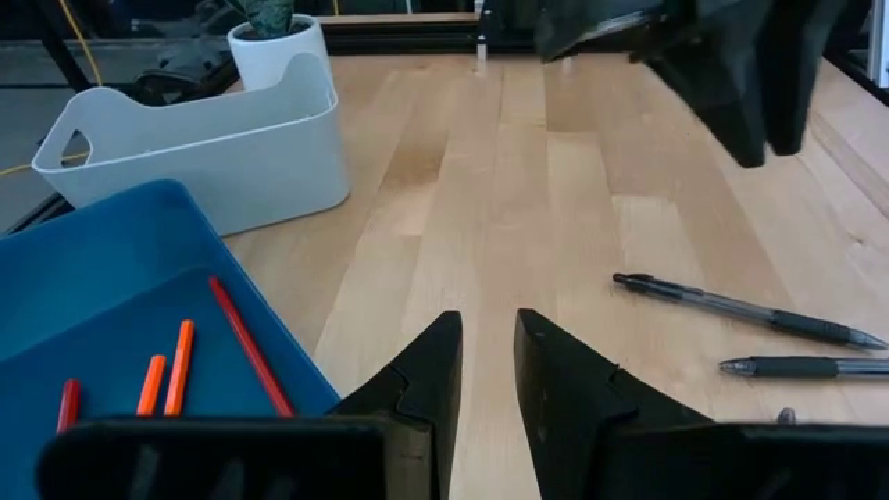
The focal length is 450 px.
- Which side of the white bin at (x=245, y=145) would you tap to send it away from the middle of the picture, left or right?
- Right.
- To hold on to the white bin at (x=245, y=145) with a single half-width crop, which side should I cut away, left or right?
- Right.
